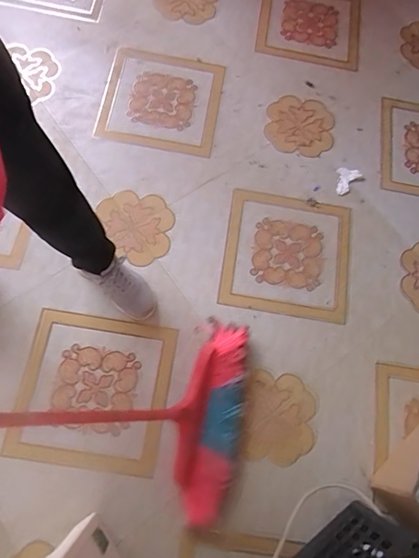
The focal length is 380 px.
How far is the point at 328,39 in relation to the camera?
114.4 cm

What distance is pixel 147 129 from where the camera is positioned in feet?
3.690

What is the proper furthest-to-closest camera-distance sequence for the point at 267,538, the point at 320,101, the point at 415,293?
the point at 320,101
the point at 415,293
the point at 267,538

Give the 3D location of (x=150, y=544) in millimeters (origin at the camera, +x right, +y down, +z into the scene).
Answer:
(-125, 570, 808)

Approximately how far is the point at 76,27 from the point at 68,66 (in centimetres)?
14.3

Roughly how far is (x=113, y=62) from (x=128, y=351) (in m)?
0.879

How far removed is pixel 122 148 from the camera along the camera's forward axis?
43.54 inches

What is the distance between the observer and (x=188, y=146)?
1106mm

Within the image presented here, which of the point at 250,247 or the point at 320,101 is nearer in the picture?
the point at 250,247

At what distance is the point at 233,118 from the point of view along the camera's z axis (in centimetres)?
114.0

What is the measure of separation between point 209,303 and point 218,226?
21.9 cm

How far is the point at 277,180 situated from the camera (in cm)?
107.5

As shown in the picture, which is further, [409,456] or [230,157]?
[230,157]

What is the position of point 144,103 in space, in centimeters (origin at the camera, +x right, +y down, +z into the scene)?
(-19.3, -52.5, 114.3)

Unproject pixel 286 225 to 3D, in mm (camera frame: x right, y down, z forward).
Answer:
(209, -147, 1034)

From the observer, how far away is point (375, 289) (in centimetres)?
100.2

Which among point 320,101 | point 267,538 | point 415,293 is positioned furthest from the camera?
point 320,101

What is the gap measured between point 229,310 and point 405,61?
970 millimetres

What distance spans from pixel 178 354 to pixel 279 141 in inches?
26.77

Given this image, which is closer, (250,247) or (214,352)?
(214,352)

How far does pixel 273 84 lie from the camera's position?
1145mm

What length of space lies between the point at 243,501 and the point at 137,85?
1168 mm

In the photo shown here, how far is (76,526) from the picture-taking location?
80.9 cm
